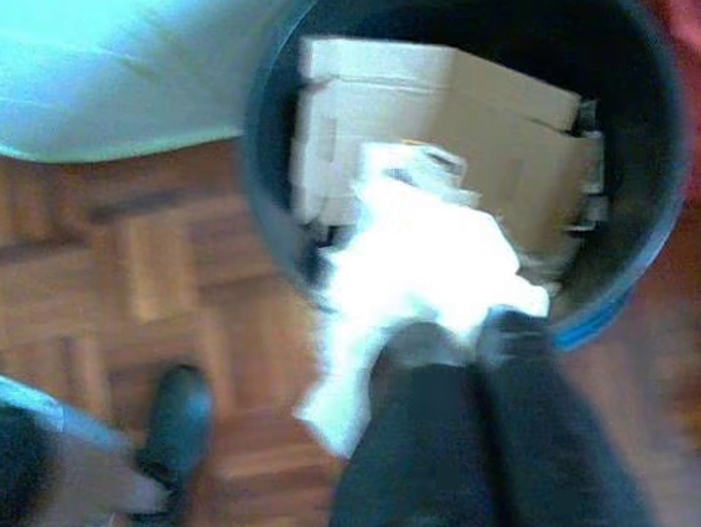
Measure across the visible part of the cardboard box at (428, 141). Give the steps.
Actual span ≈ 22.0 cm
Edge pixels: (299, 124), (583, 163)
Span in the image = sqrt((583 - 299)^2 + (163 - 124)^2) = 287 px
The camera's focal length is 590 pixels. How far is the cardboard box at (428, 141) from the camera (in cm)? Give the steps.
Distance from the camera = focal length * actual span / span in the image = 590 * 22.0 / 287 = 45.2 cm
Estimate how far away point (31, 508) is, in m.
0.363
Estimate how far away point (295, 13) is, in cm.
41.8
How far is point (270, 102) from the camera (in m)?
0.420
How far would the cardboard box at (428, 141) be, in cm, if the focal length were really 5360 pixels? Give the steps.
Distance from the camera = focal length * actual span / span in the image = 5360 * 22.0 / 287 = 410.9 cm
